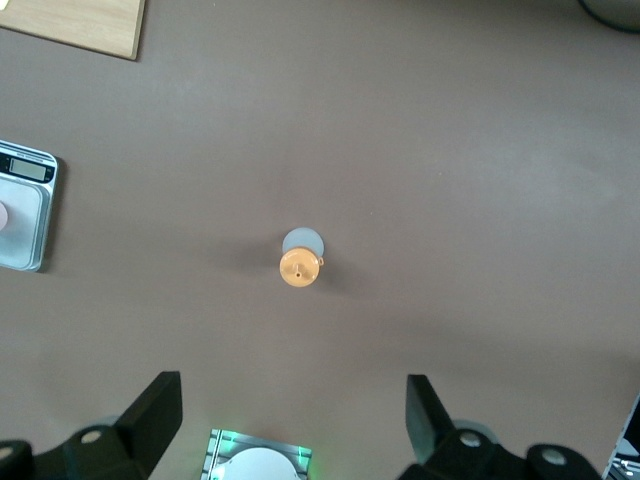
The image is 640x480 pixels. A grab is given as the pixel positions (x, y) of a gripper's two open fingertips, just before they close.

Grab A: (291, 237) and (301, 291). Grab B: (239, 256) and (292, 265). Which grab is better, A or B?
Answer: A

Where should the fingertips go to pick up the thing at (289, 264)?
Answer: [[274, 259], [327, 268]]

